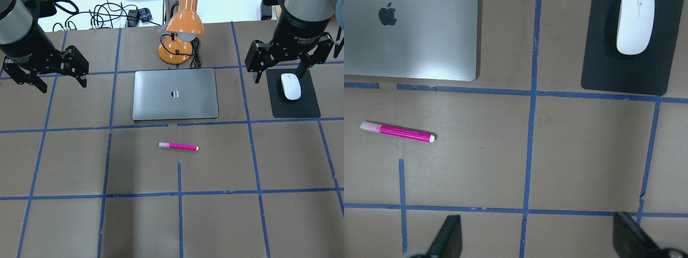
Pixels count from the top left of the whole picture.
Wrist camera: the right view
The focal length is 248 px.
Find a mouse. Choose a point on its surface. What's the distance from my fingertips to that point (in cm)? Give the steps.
Where the fingertips would meet: at (536, 220), depth ≈ 16.0 cm
Mouse: at (635, 27), depth ≈ 42.1 cm
Forward = object depth − fingertip depth = 42.1 − 16.0 = 26.1 cm
Right of the fingertips ≈ 18.7 cm
Down from the fingertips ≈ -23.0 cm
Straight-line distance = √(forward² + right² + down²) = √(26.1² + 18.7² + (-23.0)²) = 39.5 cm
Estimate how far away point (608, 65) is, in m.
0.456
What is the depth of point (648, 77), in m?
0.462
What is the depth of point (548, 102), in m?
0.466
